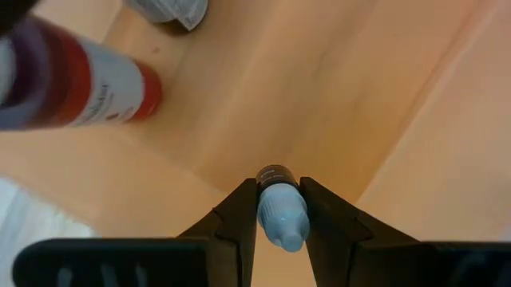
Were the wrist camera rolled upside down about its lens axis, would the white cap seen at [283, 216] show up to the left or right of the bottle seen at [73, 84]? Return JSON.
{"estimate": "left"}
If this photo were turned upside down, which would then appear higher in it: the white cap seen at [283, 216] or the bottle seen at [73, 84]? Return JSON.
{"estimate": "the white cap"}
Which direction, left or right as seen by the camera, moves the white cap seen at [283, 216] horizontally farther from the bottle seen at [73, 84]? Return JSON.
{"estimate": "right"}
